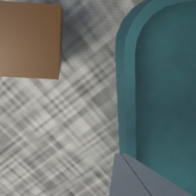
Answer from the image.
Tell me how far into the scene the block at column 21, row 38 sits, measured from the camera. Answer in a sentence.
Its depth is about 102 mm.

How far into the scene is the spot at pixel column 106, row 10, counting from the camera? Tell me briefly.
About 150 mm from the camera.

Along the viewing direction, how far away is the spot at pixel column 16, row 183? Answer in a sentence.
The camera is 193 mm from the spot at pixel column 16, row 183.

How far is the spot at pixel column 95, row 77 from me, looking through this camera? Answer in a sentence.
It's 166 mm away.

Estimate depth: the spot at pixel column 92, row 130. Answer in a sentence.
I'd estimate 183 mm.

Tell me how far it is between the block at column 21, row 38 and the spot at pixel column 130, row 60. Tell me briefly.
roughly 71 mm

I'm wondering how far the spot at pixel column 75, row 4 is from the spot at pixel column 16, row 183. Tell me briefly.
Approximately 172 mm.

distance the spot at pixel column 95, row 77 and the spot at pixel column 193, row 29
Tell me briefly.
80 mm

